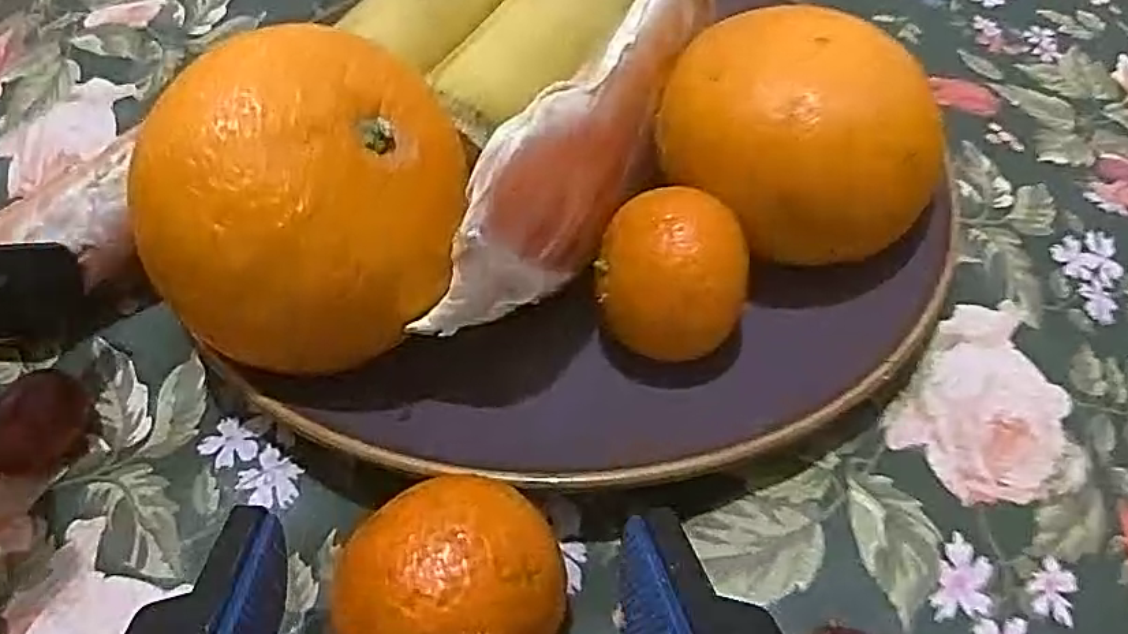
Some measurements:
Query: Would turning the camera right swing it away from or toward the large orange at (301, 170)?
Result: Away from
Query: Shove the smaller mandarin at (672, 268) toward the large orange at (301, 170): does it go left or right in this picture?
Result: Left
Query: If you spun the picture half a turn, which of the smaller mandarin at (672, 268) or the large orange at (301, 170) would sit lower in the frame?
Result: The large orange
